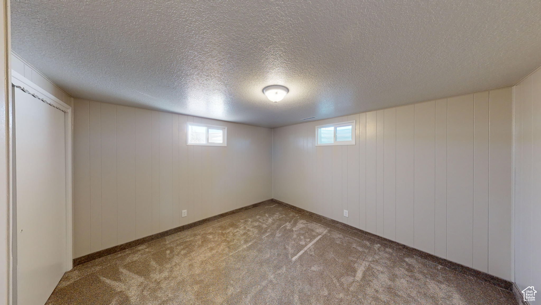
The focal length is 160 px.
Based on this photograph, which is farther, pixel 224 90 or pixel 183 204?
pixel 183 204

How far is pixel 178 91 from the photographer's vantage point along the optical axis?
6.45 feet

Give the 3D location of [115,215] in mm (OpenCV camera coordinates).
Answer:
(-2312, 936, 2445)

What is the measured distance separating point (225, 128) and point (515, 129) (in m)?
4.25

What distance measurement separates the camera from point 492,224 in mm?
1911

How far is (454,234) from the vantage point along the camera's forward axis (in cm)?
213

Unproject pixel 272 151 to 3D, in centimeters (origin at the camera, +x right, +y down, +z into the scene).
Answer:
(7, -2, 482)

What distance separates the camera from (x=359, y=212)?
9.89 feet

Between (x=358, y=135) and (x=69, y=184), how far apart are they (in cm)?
430

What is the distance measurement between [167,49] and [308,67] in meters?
1.09

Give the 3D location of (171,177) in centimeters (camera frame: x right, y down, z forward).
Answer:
(-182, 45, 300)

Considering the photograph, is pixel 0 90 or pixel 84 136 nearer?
pixel 0 90

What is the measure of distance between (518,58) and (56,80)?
13.6 ft

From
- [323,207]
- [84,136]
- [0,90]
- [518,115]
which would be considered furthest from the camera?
[323,207]

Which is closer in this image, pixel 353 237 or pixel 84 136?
pixel 84 136

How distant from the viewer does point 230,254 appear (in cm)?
238

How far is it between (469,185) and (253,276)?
9.48 ft

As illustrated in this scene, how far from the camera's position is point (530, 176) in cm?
154

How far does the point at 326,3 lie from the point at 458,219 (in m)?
2.96

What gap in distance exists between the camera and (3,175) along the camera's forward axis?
54cm

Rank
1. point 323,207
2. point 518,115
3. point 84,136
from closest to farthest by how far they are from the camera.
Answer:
point 518,115 → point 84,136 → point 323,207

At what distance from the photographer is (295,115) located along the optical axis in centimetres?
327

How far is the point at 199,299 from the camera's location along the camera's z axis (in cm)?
167
